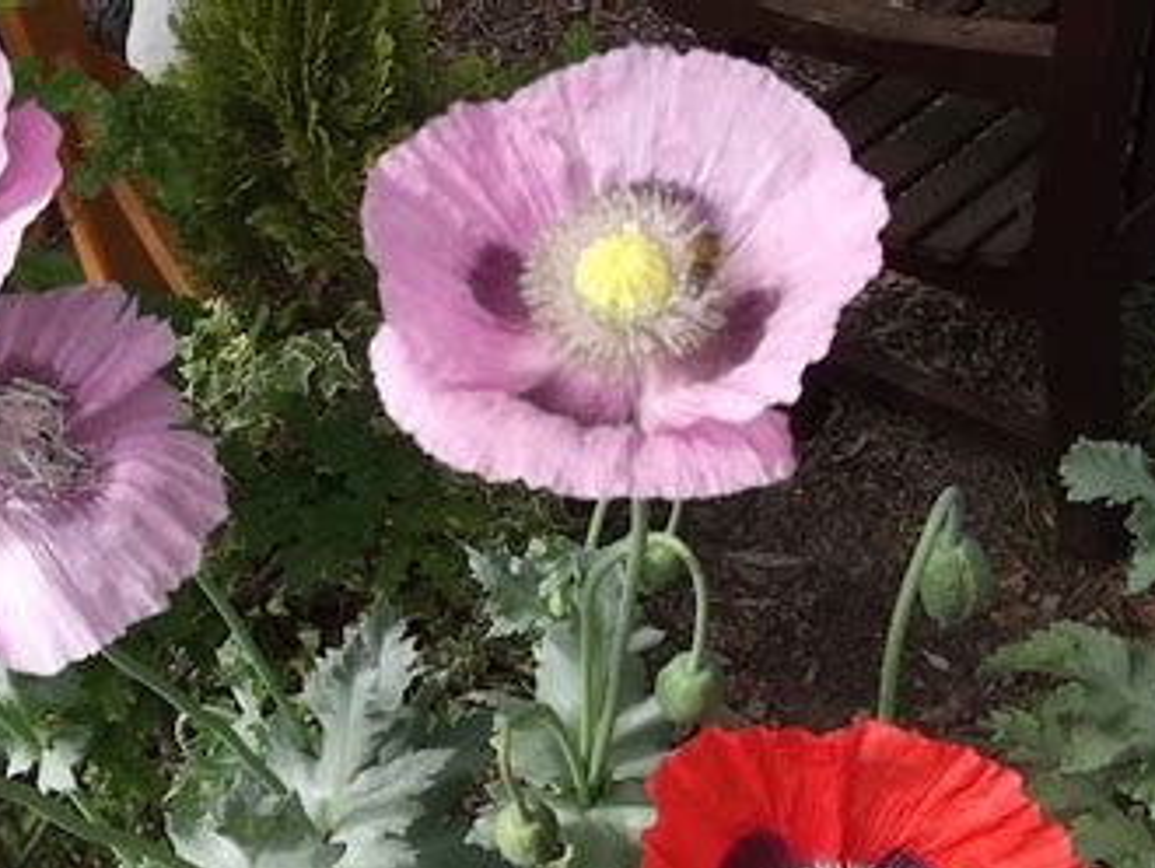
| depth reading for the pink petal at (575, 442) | 51.3 centimetres |
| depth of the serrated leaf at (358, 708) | 67.3 centimetres |
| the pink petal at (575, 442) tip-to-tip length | 7.0 centimetres |
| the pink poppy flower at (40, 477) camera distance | 58.9 centimetres |
